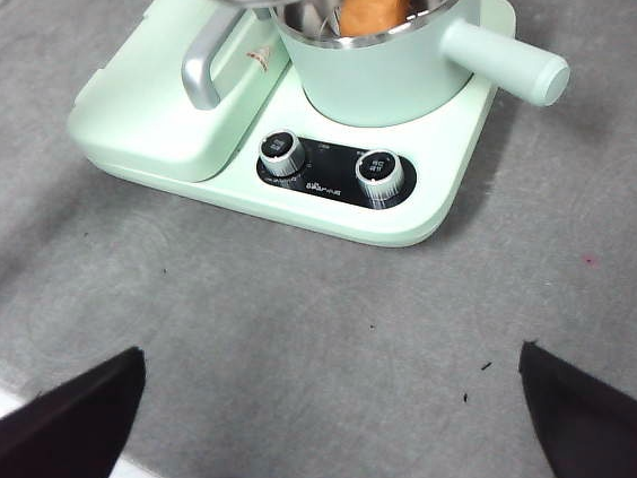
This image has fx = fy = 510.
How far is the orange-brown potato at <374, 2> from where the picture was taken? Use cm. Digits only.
36.4
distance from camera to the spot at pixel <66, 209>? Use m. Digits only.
0.543
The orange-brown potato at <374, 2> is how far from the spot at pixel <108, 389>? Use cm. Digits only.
33.6
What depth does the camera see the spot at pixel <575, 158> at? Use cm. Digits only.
40.8
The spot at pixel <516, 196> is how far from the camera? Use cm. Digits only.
40.5
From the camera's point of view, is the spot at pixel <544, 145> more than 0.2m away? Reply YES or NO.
YES
